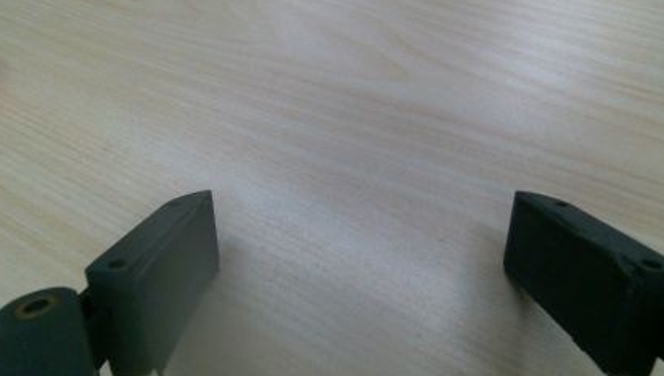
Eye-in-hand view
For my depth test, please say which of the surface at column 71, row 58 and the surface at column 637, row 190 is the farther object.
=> the surface at column 71, row 58
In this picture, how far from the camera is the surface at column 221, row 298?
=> 0.096 m
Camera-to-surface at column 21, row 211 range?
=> 0.108 m
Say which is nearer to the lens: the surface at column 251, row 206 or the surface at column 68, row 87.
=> the surface at column 251, row 206
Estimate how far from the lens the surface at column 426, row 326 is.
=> 0.093 m
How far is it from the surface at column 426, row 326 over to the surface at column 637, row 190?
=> 0.084 m
